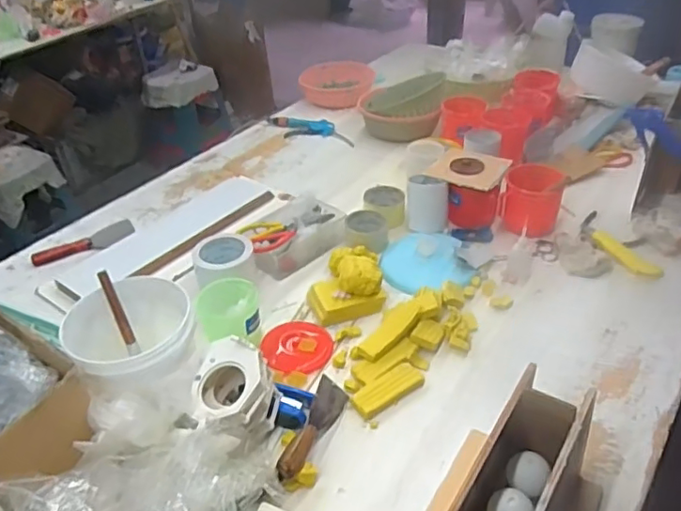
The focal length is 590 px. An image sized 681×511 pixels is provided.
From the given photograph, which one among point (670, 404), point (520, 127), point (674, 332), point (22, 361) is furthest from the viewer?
point (520, 127)

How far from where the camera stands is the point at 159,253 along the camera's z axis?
123.0 centimetres

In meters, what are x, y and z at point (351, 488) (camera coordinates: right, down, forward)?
(0.015, 0.309, 0.783)

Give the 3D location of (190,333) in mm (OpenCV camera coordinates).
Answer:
(-210, 109, 827)

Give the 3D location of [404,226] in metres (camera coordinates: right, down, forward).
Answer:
(0.135, -0.060, 1.250)

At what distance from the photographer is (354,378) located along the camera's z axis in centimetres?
92.3

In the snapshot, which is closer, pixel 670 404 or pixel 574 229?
pixel 670 404

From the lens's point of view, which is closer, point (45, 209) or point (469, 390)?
point (469, 390)

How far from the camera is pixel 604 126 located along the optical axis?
59.29 inches

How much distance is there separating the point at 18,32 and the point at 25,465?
2324 mm

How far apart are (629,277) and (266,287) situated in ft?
2.239

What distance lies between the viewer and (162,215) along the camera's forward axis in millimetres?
1338

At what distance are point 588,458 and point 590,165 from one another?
80.9cm

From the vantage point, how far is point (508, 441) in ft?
2.386

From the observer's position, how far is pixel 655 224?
3.864 ft

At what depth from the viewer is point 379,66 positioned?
1979mm

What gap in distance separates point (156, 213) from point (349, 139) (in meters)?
0.564

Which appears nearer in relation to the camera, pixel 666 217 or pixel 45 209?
pixel 666 217

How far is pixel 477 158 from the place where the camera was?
123.9 centimetres

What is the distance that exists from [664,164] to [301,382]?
0.942 metres

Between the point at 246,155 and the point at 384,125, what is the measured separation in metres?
0.374

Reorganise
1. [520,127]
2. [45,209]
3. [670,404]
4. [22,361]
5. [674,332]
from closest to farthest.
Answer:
[22,361] < [670,404] < [674,332] < [520,127] < [45,209]

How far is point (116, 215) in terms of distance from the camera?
4.374 ft
